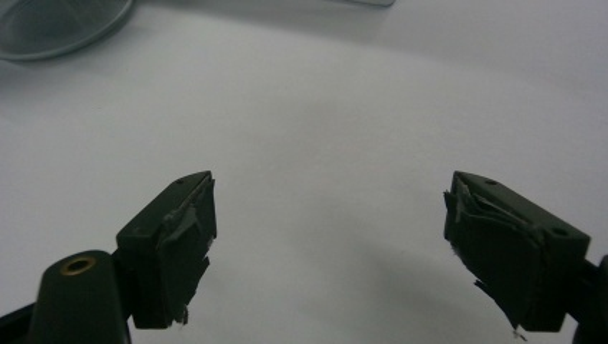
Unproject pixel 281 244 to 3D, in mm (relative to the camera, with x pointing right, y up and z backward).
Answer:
(-10, -32, -139)

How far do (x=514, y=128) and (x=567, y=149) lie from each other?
0.025 metres

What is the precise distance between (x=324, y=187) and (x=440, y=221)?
5.4 centimetres

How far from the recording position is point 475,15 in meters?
0.204

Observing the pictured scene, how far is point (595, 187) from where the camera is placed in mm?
139

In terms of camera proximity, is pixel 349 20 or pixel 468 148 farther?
pixel 349 20

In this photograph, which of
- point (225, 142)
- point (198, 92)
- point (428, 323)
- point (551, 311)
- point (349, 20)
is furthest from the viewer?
point (349, 20)

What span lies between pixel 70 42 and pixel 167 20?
7.1 cm

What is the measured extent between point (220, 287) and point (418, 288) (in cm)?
8.2

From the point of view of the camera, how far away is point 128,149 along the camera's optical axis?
174 millimetres

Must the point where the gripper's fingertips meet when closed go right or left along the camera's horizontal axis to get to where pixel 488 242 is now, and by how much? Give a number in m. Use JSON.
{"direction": "right", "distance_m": 0.036}

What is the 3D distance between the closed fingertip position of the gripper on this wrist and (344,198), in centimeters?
3.7

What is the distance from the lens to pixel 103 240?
148 mm

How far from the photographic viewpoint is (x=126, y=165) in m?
0.168

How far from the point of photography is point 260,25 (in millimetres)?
218

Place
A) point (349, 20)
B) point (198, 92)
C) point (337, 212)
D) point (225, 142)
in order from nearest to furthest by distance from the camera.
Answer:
point (337, 212) < point (225, 142) < point (198, 92) < point (349, 20)

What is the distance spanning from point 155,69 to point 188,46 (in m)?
0.028

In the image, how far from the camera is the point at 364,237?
13.7 cm

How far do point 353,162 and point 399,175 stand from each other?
2.3 centimetres

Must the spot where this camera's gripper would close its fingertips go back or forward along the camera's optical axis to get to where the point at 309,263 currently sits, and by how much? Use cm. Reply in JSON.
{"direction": "forward", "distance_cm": 2.1}

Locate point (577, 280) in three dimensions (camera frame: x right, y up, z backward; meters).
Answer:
(0.055, -0.022, -0.062)

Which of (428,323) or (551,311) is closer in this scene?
(551,311)

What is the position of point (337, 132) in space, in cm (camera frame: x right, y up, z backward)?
(1.8, 2.1, -16.7)

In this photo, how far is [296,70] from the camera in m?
0.193

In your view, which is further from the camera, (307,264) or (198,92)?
(198,92)

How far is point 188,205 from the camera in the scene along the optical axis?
78 millimetres

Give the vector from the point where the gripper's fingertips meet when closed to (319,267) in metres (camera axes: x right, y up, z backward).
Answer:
(-0.002, -0.034, -0.020)
